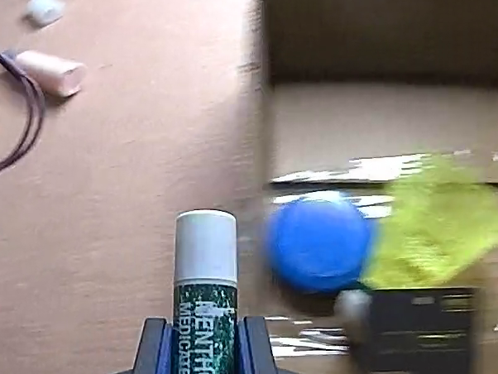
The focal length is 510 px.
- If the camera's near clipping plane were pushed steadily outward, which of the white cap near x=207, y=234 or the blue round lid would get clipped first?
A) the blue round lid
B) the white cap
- B
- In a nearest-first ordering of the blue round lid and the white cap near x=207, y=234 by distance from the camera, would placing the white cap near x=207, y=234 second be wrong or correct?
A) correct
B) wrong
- B
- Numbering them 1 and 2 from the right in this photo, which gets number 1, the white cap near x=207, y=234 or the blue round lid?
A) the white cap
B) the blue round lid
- B
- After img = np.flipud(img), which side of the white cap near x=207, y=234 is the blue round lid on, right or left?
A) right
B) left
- A
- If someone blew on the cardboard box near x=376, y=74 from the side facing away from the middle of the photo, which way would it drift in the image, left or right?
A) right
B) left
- B
